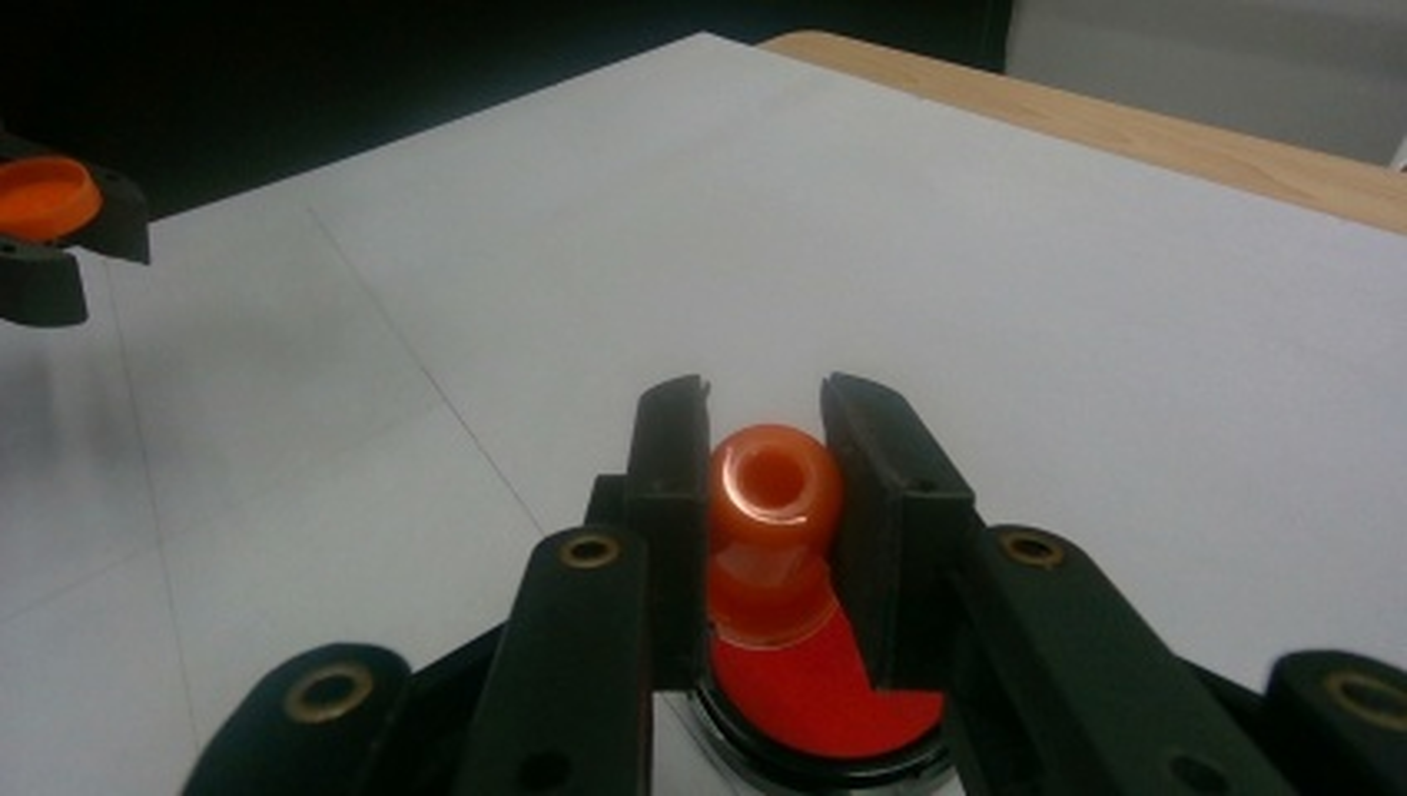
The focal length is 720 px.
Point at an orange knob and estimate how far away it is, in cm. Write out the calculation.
Position in the image: (774, 479)
Opposite edges: (771, 646), (778, 427)
Span in pixels = √((778 - 771)² + (646 - 427)²) = 219 px
Physical span ≈ 2.9 cm
Distance from the camera = focal length · physical span / span in pixels = 720 · 2.9 / 219 = 9.5 cm
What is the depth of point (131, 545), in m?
0.214
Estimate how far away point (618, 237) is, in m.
0.315
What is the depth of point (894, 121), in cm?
36.9
